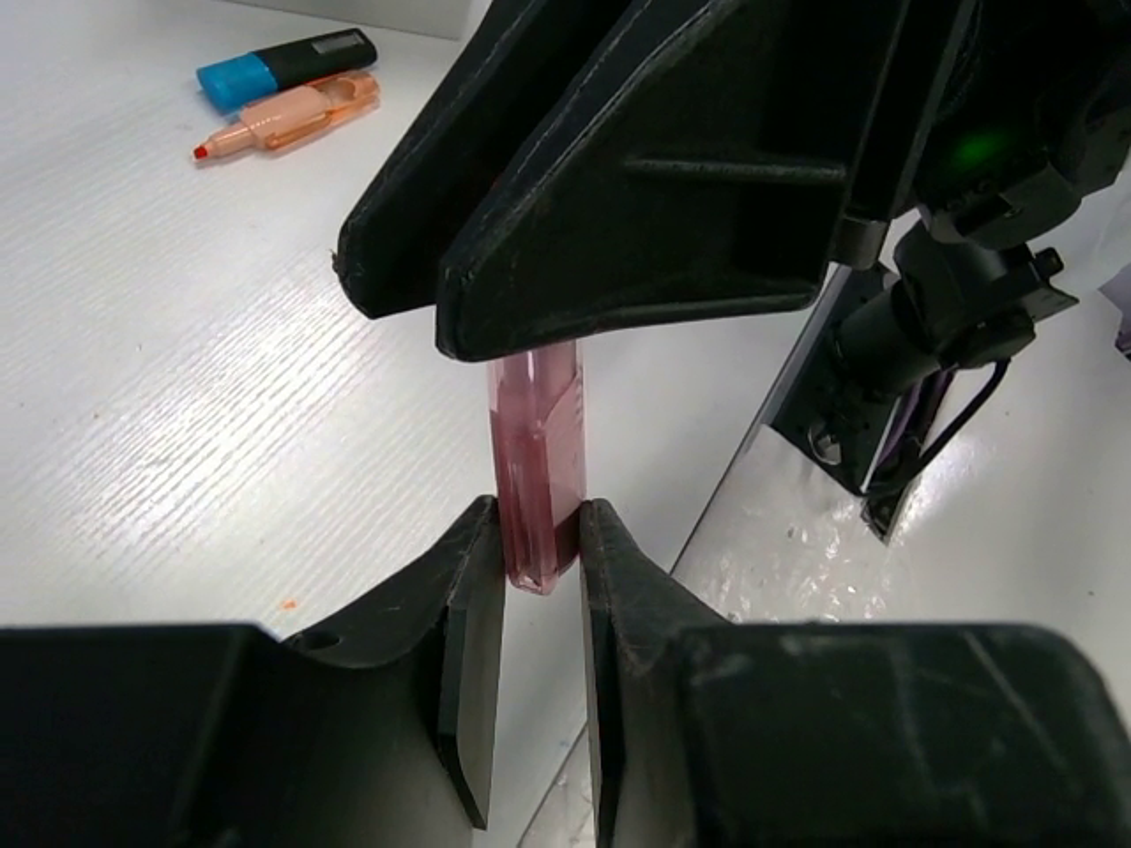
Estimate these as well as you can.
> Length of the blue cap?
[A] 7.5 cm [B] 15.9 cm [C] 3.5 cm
[C]
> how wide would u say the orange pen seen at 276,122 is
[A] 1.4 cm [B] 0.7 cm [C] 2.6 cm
[C]
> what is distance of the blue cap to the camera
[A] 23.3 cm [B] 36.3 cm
[B]
